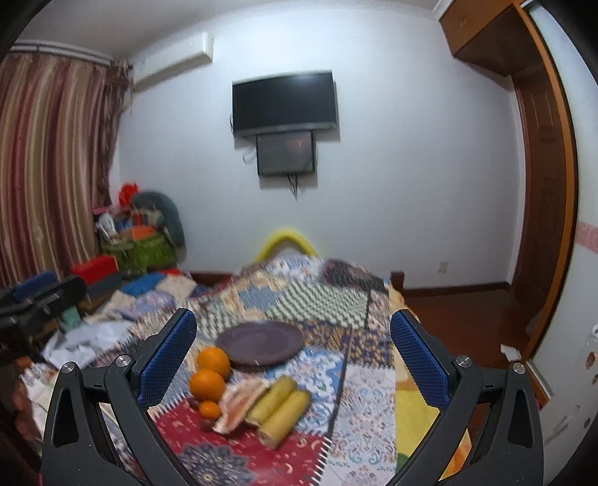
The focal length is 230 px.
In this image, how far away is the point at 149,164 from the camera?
1.691 metres

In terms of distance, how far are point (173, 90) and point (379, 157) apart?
1.798 m

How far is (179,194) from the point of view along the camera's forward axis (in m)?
1.725

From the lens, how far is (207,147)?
5.217ft

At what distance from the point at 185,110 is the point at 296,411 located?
2.058 meters

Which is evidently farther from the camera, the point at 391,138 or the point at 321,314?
the point at 391,138

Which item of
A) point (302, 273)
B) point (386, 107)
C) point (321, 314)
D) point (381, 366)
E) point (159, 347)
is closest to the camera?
point (159, 347)

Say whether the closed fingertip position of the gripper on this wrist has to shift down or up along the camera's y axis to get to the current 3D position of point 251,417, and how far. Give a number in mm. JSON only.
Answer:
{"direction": "down", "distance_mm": 201}

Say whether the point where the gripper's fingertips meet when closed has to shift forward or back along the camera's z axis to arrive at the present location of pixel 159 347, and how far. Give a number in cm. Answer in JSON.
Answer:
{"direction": "back", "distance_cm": 5.4}

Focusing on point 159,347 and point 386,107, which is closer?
point 159,347

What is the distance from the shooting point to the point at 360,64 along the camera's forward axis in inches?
48.70

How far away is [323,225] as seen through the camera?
5.378 ft

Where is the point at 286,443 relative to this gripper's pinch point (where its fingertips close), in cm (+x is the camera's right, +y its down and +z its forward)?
(-0.8, 22.8, 10.0)

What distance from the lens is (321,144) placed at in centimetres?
147.3

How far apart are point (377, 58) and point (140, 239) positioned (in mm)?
2227

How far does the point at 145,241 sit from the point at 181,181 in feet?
1.870

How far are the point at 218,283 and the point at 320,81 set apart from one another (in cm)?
144.3

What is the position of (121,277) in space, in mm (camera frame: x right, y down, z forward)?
(-985, 170, 1064)

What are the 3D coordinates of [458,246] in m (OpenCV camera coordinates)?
(1.335, -0.013, 1.515)

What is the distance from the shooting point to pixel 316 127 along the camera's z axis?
137.8 centimetres

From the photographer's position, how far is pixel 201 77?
142.3cm

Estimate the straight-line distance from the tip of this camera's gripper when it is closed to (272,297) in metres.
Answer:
0.586

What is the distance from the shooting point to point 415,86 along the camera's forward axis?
1.214 m

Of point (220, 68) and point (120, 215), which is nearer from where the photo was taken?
point (220, 68)

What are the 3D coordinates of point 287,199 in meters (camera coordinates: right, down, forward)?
(-0.035, -0.343, 1.623)

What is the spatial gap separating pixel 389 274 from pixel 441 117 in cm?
129.7

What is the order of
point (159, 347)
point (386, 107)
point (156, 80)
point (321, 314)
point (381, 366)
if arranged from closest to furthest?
1. point (159, 347)
2. point (381, 366)
3. point (321, 314)
4. point (386, 107)
5. point (156, 80)
